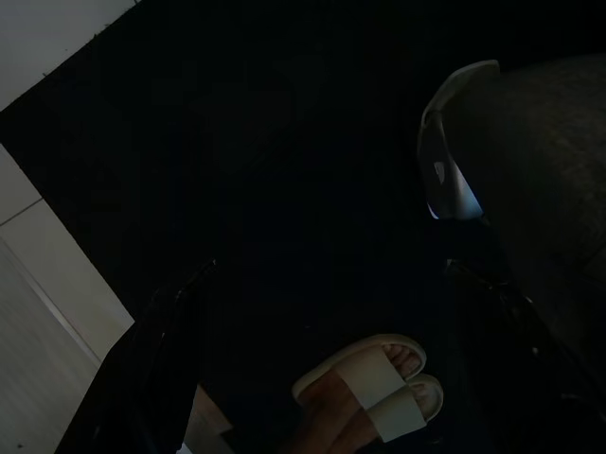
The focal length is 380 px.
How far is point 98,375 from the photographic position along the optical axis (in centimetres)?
7.1

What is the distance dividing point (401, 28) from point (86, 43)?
41.5 centimetres

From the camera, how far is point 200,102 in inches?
19.98

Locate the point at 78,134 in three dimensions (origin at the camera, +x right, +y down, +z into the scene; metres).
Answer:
(-0.328, -0.135, 0.547)

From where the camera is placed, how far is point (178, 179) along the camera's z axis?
1.791ft

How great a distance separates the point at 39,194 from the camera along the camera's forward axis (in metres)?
0.590

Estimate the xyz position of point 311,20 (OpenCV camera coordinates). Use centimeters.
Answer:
(1.0, -25.3, 46.0)

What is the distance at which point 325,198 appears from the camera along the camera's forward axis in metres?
0.525

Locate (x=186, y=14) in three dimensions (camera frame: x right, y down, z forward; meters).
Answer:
(-0.149, -0.271, 0.478)

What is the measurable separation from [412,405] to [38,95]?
70.8 cm

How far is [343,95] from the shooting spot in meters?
0.481

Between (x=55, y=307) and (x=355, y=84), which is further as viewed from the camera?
(x=55, y=307)

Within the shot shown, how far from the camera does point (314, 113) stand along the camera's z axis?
0.493 m

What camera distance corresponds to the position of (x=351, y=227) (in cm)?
53.4

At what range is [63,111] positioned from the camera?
538mm

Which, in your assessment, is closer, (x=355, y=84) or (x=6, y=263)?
(x=355, y=84)

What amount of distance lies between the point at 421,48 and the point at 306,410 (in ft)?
1.762

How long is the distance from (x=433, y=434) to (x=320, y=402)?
212 millimetres

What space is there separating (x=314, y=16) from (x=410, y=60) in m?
0.128

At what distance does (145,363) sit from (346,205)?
0.468 metres
